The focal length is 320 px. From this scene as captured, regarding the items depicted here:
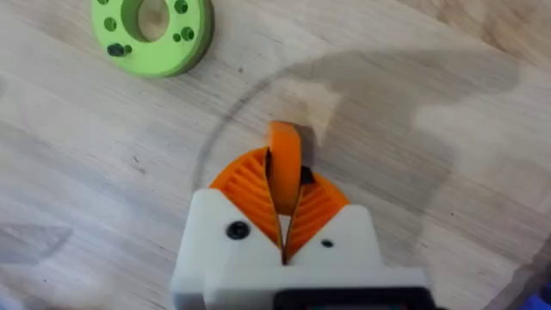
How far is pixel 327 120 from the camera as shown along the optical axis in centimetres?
25.0

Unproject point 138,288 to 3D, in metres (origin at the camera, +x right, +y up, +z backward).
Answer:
(-0.138, -0.135, -0.307)

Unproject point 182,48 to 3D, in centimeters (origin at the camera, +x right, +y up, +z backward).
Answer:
(-7.2, 7.5, -23.2)

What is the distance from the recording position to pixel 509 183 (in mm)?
244

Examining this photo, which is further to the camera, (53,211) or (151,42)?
(53,211)

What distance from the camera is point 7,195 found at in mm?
301

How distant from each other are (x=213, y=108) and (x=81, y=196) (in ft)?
0.507

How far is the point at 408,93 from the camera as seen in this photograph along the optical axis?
239mm

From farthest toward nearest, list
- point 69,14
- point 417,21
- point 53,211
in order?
point 53,211, point 69,14, point 417,21

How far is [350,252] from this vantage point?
13.9cm

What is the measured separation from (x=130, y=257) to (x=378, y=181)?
0.239 meters

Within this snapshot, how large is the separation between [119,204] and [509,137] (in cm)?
33.0

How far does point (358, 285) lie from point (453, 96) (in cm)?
18.3

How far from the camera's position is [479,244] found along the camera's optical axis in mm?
257

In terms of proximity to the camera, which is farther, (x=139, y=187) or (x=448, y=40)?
(x=139, y=187)

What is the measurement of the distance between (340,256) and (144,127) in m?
0.206

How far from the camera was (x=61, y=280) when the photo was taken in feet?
1.036

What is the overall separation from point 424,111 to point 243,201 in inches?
6.31

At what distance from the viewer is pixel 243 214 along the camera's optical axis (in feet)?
0.492

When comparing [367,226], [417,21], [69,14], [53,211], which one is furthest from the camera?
[53,211]

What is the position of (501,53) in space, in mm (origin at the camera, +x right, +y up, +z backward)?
(159, 69, -226)

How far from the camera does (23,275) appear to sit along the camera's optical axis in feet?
1.049
